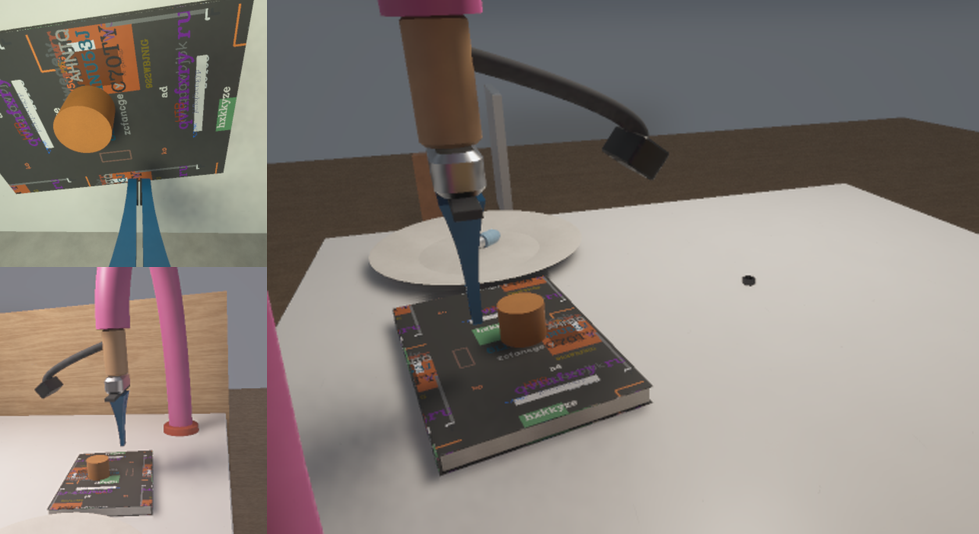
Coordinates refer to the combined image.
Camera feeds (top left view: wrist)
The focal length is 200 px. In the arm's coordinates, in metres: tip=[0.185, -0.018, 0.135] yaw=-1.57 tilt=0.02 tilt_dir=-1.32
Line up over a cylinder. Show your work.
Cylinder: pixel (85, 119)
Spot straight below the gripper: (138, 145)
Error right in the image ≈ -0.034 m
Error up in the image ≈ 0.048 m
Image right, in the arm's axes = (cos(yaw), sin(yaw)) = (cos(-1.57), sin(-1.57)) = (0.001, -1.000)
Image up, in the arm's axes = (-sin(yaw), cos(yaw)) = (1.000, 0.001)
Move = error right × image right + error up × image up = -0.034 × (0.001, -1.000) + 0.048 × (1.000, 0.001) = (0.048, 0.034) m
Target = tip + move = (0.185, -0.018) + (0.048, 0.034) = (0.233, 0.016) m
Distance to move = √(0.048² + 0.034²) = 0.059 m
Lined up already (within 0.02 m)? 0.059 ≥ 0.02, so no
